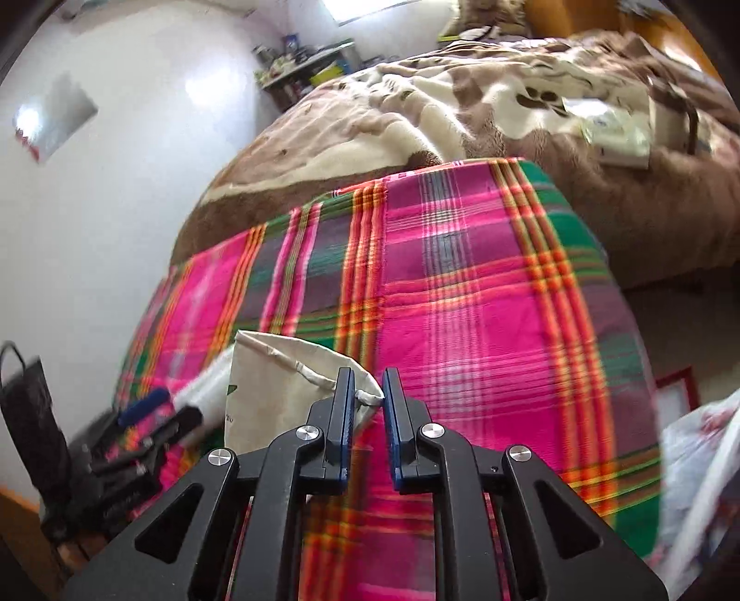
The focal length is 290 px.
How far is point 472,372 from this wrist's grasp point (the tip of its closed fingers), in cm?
5.4

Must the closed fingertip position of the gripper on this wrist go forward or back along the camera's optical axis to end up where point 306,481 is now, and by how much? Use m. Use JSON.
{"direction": "back", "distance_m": 0.067}

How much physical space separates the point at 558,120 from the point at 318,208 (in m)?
0.437

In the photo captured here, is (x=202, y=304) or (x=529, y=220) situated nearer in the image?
(x=529, y=220)

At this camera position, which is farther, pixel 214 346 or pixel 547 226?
pixel 214 346

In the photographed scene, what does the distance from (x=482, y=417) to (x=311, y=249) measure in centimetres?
19.1

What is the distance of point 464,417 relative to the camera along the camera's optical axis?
125 mm

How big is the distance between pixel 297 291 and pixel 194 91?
5.905ft

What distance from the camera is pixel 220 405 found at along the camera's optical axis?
177mm

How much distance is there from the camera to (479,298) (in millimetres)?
155

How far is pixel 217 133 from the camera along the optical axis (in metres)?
1.312

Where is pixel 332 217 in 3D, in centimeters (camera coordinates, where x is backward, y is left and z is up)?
(-25.6, 2.8, 8.4)

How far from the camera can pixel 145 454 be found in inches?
4.60

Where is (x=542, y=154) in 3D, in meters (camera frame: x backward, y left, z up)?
(-0.286, -0.240, 0.206)

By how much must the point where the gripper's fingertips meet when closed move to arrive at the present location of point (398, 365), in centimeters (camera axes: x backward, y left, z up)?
(-2.5, -1.8, 0.5)

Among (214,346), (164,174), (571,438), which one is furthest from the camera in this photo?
(164,174)

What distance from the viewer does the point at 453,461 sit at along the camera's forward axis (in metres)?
0.062

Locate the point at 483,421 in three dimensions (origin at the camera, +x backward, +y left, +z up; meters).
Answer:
(-0.119, -0.057, -0.054)

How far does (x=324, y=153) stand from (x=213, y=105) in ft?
4.791

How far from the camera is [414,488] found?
0.063 metres

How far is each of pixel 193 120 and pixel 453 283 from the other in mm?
1738

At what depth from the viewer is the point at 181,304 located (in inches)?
12.21

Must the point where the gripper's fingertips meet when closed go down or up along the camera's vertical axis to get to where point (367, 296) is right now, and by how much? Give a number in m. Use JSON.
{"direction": "up", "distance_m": 0.044}

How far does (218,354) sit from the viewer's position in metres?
0.228

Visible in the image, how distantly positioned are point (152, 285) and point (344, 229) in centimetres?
120.2

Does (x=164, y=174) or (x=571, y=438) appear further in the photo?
(x=164, y=174)

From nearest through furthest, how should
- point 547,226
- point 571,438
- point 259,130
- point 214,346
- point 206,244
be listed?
point 571,438 < point 547,226 < point 214,346 < point 206,244 < point 259,130
